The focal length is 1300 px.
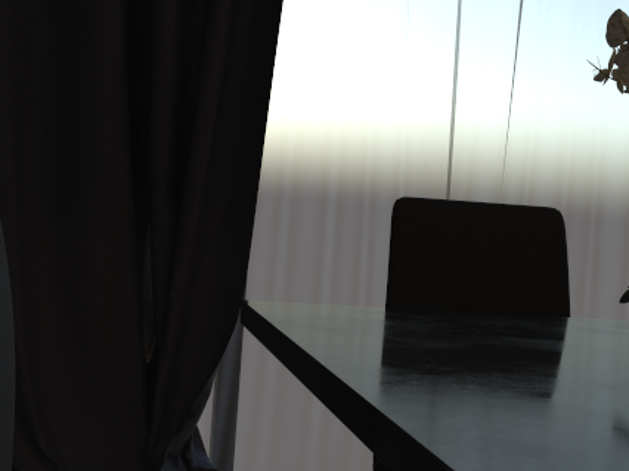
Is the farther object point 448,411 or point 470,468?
point 448,411

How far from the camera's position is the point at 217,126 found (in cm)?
401

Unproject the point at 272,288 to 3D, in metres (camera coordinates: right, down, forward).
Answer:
(-0.13, 0.17, 4.17)

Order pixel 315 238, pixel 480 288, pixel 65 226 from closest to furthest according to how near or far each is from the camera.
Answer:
pixel 480 288, pixel 65 226, pixel 315 238

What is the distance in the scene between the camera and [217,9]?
3.90 metres

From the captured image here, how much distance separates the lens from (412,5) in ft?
14.1

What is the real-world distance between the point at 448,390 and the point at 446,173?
3.07 m

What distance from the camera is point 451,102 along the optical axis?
431cm

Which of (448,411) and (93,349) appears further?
(93,349)

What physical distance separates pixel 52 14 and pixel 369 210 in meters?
1.19

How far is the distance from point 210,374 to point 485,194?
1108 millimetres

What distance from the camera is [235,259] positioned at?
4.01 meters

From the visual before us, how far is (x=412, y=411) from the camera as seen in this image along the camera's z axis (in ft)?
3.75

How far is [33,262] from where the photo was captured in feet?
12.7

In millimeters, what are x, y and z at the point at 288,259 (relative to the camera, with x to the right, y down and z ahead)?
(-82, 76, 4241)

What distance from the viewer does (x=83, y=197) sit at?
3.86m

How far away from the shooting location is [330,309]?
86.9 inches

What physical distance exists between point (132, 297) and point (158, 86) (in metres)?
0.64

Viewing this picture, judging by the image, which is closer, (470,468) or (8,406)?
(470,468)

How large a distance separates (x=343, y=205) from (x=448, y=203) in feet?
5.29

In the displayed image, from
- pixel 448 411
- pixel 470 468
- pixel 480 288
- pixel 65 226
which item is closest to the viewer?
pixel 470 468

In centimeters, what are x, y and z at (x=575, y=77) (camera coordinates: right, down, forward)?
(90, -54, 440)

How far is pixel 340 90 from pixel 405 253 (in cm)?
170
